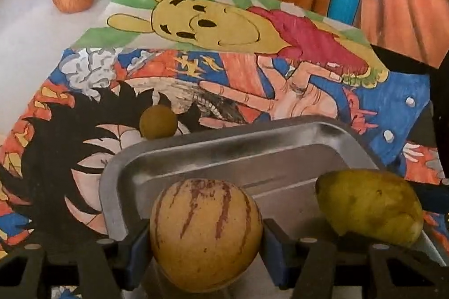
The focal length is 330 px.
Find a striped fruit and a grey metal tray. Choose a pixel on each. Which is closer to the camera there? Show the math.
Striped fruit: at (204, 224), depth ≈ 12.5 cm
Grey metal tray: at (276, 160), depth ≈ 23.7 cm
Comparison: 12.5 < 23.7
Answer: striped fruit
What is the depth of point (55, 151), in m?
0.216
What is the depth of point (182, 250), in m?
0.123
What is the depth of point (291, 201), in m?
0.214
